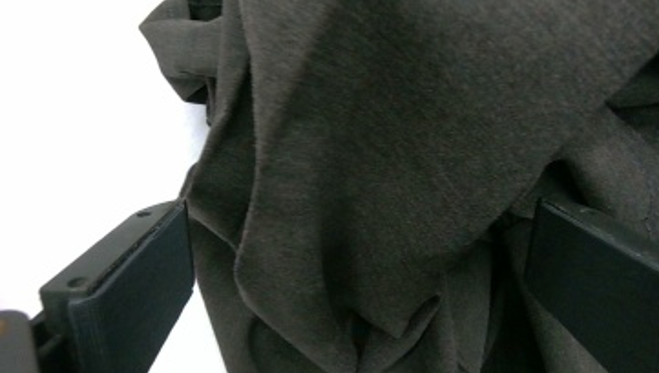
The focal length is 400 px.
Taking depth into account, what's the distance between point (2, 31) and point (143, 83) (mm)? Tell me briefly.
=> About 103mm, straight-line.
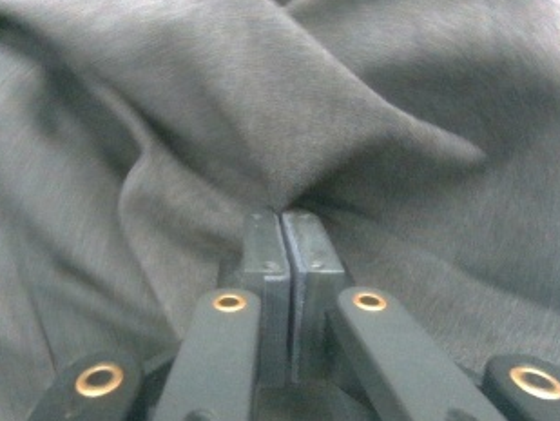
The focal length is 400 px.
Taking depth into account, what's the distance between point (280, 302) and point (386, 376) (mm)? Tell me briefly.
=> About 34mm, straight-line.
